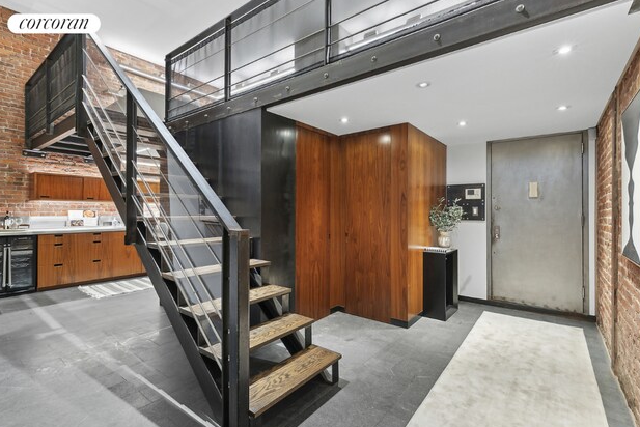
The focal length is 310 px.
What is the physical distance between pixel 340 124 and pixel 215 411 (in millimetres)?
3020

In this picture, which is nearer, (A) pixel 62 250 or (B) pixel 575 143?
(B) pixel 575 143

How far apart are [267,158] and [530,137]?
354cm

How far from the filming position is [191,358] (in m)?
1.99

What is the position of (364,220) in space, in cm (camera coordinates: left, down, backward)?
(-57, 9, -390)

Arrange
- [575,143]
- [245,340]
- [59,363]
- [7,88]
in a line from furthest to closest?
[7,88]
[575,143]
[59,363]
[245,340]

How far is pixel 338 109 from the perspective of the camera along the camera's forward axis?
10.3 ft

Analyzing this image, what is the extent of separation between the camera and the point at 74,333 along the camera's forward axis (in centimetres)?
320

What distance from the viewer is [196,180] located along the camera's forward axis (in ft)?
5.55

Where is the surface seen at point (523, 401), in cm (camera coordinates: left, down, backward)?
(-142, 131, -214)

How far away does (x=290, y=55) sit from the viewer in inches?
153

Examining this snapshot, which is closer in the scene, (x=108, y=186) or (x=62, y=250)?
(x=108, y=186)

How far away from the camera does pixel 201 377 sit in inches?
75.5

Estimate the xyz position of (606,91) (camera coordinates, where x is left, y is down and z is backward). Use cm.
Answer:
(-243, -103, -262)

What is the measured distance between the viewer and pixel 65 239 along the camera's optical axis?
500 cm

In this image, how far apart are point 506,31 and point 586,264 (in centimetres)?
344

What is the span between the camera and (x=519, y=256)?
13.9ft

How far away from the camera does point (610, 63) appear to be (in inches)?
83.9

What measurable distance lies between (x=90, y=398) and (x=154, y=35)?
5329 mm

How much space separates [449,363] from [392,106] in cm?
244

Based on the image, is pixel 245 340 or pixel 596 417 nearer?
pixel 245 340

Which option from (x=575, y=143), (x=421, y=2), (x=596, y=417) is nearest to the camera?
(x=596, y=417)

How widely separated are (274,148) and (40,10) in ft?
15.3
